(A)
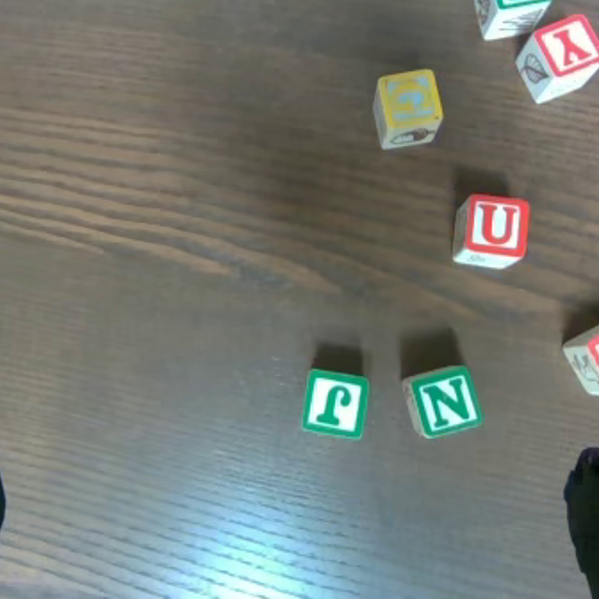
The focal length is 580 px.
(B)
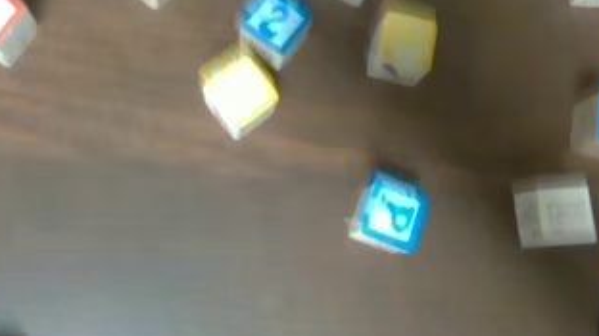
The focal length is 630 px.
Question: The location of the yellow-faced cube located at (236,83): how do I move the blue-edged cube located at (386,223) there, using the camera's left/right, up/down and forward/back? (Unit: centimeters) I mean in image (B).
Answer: Left: 8 centimeters; up: 7 centimeters; forward: 1 centimeter

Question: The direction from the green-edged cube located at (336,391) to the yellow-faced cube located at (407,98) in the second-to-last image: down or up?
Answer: Up

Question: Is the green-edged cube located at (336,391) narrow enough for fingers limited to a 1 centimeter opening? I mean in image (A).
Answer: No

